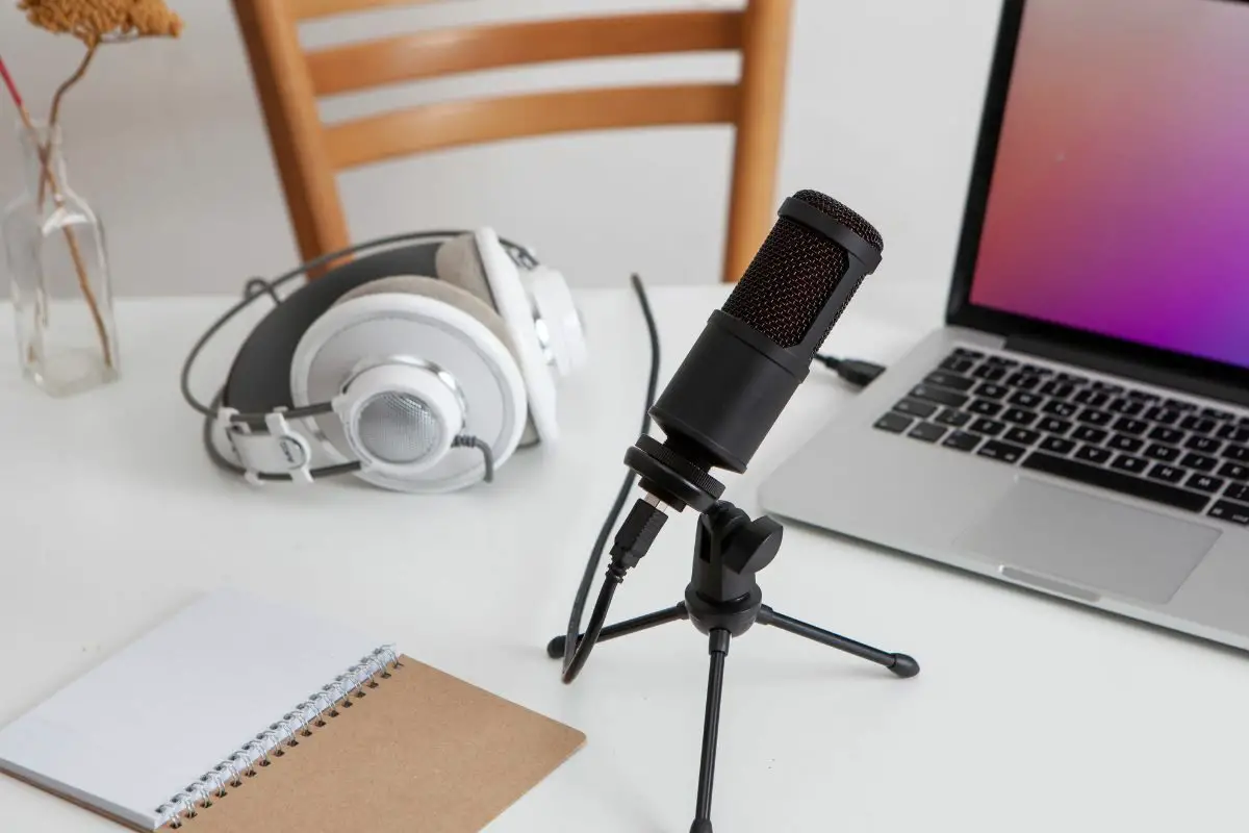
Taking its longest dimension, the headphones at (396,363) measures about 203 millimetres.
Of the keyboard key at (1114,481) and the black microphone at (755,351), the shallower in depth is the black microphone.
Tip to tip, the black microphone at (755,351) measures about 148 millimetres.
From the image, the width of the headphone ear cup at (388,368) is estimated at 107 millimetres.
The longest measurement of the keyboard key at (1114,481) is around 97 millimetres.
The physical length of the microphone mount ring at (672,476) comes to roughly 42 millimetres.
